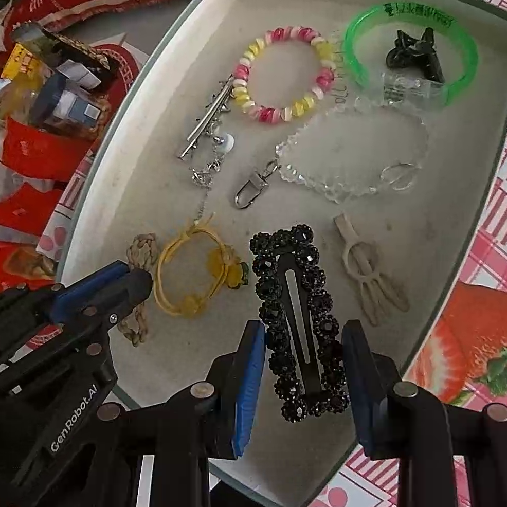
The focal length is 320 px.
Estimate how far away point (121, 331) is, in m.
0.180
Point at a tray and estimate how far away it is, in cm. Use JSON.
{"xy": [137, 188], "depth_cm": 19.4}
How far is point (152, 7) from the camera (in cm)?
95.8
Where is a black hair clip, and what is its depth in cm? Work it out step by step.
Position in the image: (279, 251)
Opposite edges: (282, 229), (317, 416)
Apparent size = √((317 - 282)² + (416 - 229)²) = 190 px
Physical size ≈ 7.9 cm
Distance from the camera = focal length × physical size / apparent size = 320 × 7.9 / 190 = 13.3 cm
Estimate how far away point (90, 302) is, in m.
0.129
